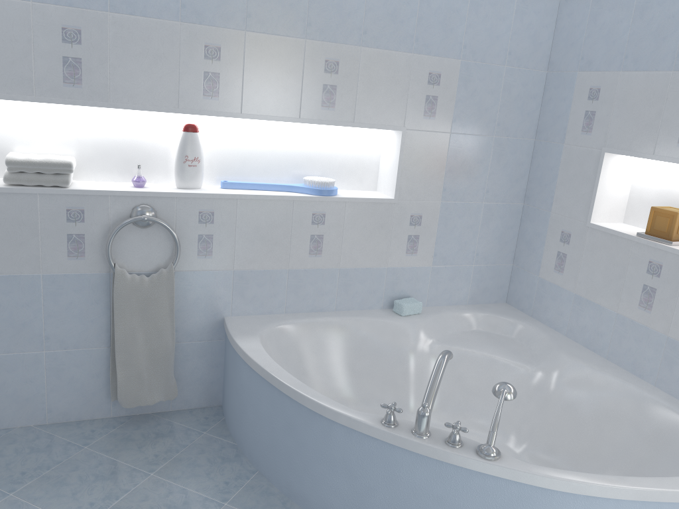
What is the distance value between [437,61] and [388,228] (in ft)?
2.61

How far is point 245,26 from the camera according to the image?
2.34m

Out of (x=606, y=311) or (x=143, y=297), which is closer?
(x=143, y=297)

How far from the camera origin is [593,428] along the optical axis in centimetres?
241

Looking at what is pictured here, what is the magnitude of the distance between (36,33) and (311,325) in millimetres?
1599

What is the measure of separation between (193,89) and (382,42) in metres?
0.84

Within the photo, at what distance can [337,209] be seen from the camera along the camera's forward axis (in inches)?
107

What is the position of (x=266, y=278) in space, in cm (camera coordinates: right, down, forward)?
(-33, 11, 267)

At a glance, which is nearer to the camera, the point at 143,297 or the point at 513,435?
the point at 143,297

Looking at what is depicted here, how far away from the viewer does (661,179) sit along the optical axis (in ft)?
8.35

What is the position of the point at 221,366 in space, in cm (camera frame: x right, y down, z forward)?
(-55, 52, 271)

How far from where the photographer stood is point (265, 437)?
2.25 metres

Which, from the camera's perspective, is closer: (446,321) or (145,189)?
(145,189)

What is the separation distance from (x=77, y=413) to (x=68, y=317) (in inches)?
17.5

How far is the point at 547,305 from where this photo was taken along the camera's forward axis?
2.93 m

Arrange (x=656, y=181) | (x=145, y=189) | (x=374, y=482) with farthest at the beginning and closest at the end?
1. (x=656, y=181)
2. (x=145, y=189)
3. (x=374, y=482)

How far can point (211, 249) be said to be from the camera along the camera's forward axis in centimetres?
254

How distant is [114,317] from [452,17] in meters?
1.97

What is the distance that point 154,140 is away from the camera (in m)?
2.51

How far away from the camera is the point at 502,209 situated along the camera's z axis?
3.05m

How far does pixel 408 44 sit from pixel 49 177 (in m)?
1.59

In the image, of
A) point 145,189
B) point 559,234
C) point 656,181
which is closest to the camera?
point 145,189

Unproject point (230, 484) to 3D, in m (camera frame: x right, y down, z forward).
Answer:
(-0.41, 0.87, 2.22)
